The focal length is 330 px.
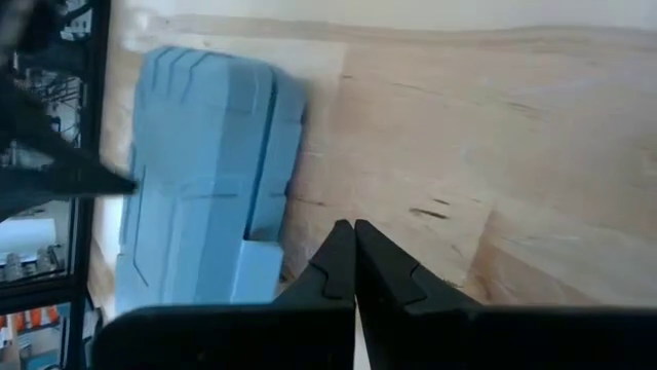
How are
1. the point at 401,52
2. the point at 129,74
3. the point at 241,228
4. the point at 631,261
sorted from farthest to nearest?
the point at 129,74
the point at 241,228
the point at 401,52
the point at 631,261

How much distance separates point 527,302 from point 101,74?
0.571m

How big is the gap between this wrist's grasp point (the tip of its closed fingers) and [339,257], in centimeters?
3.3

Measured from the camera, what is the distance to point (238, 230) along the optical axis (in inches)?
6.18

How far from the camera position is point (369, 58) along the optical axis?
145 millimetres

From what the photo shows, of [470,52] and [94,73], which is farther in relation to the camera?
[94,73]

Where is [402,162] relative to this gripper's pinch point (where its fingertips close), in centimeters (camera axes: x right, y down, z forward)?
(2.0, -2.8, 2.5)

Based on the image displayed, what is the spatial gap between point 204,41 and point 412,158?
0.205 meters

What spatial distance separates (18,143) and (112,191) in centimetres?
4.4

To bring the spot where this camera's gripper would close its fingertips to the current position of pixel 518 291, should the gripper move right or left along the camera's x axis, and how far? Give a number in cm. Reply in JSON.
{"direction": "right", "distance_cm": 5.0}

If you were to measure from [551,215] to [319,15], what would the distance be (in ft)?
0.446

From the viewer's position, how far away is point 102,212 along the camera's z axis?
18.78 inches

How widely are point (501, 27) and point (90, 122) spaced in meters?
0.553

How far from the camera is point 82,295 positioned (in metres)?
0.540

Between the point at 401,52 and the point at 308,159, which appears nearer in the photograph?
the point at 401,52

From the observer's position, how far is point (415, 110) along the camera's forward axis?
0.425 feet

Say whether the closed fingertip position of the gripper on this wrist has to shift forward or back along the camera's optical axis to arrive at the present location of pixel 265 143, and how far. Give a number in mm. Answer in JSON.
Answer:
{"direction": "forward", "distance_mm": 44}

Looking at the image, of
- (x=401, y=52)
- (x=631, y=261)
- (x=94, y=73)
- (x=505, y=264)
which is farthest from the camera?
(x=94, y=73)

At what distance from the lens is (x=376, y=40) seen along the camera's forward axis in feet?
0.466

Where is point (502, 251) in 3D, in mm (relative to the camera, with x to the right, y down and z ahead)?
(57, 21, 107)

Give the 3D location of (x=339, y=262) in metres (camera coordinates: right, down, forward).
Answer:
(0.003, 0.017, 0.075)

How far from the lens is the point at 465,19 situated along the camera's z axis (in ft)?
0.378

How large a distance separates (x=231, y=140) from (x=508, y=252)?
0.115m

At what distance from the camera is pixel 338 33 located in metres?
0.157

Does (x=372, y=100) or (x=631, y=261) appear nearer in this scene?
(x=631, y=261)

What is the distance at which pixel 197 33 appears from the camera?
0.265 meters

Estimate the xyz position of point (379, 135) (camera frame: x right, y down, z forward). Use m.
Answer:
(0.022, -0.021, 0.141)
